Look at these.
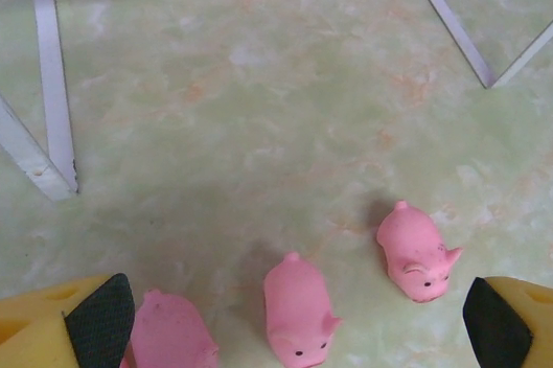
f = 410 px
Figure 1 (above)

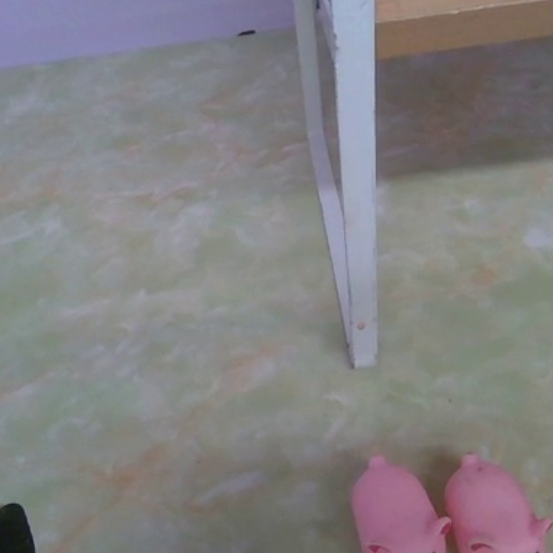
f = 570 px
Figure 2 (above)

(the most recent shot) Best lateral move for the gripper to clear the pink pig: left.
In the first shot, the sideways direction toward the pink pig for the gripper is right.
